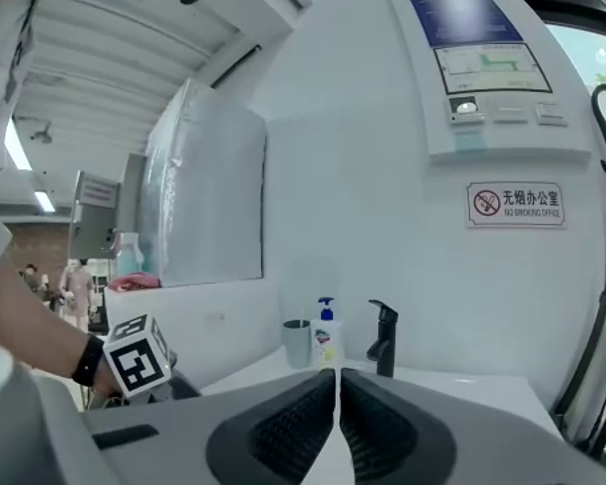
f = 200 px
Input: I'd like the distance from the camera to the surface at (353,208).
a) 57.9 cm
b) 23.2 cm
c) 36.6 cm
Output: a
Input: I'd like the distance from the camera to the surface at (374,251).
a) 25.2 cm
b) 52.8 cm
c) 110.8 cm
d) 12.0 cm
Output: b
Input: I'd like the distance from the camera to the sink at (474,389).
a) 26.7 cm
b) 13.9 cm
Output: a
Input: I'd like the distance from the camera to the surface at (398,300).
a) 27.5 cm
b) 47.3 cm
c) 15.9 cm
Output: b
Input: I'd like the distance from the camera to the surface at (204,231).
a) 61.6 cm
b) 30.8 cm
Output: a
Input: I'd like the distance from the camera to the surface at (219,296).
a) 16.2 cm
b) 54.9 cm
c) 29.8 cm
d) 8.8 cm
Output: b
